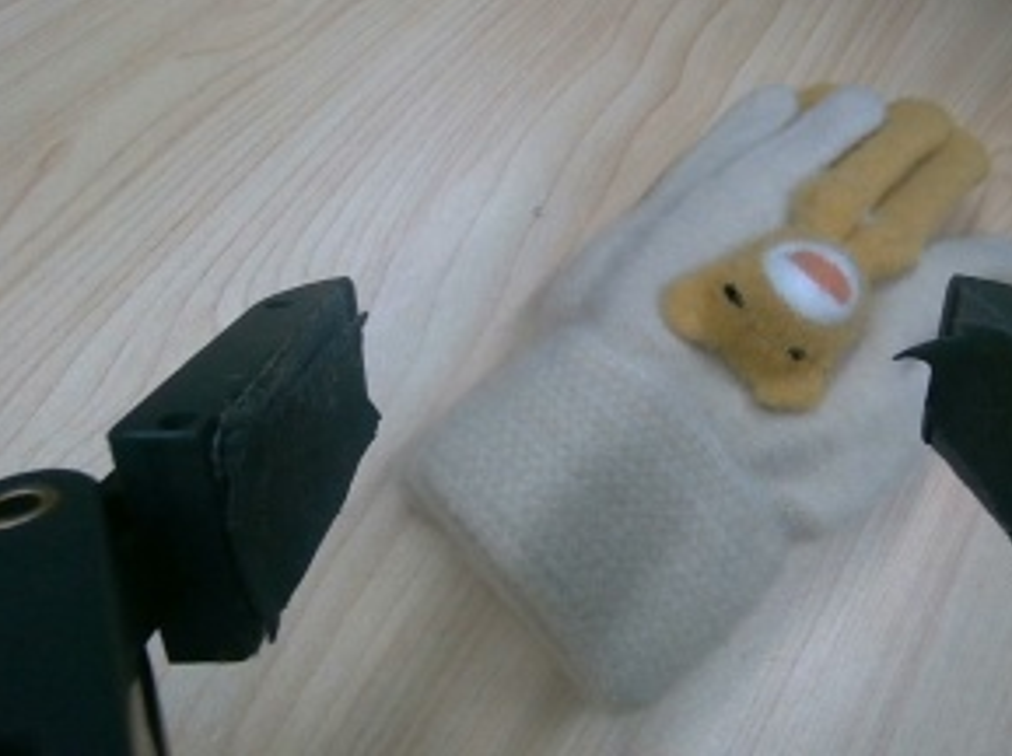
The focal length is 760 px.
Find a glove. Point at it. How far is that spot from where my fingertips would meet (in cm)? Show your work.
Where the fingertips would meet: at (666, 349), depth ≈ 11.2 cm
Glove: at (681, 425), depth ≈ 16.0 cm
Forward = object depth - fingertip depth = 16.0 - 11.2 = 4.8 cm
Right of the fingertips ≈ 0.7 cm
Down from the fingertips ≈ 1.7 cm
Straight-line distance = √(forward² + right² + down²) = √(4.8² + 0.7² + 1.7²) = 5.1 cm
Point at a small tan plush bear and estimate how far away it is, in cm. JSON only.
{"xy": [814, 260], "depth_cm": 16.3}
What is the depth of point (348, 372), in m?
0.09
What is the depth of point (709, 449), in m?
0.16
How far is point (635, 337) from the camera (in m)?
0.17
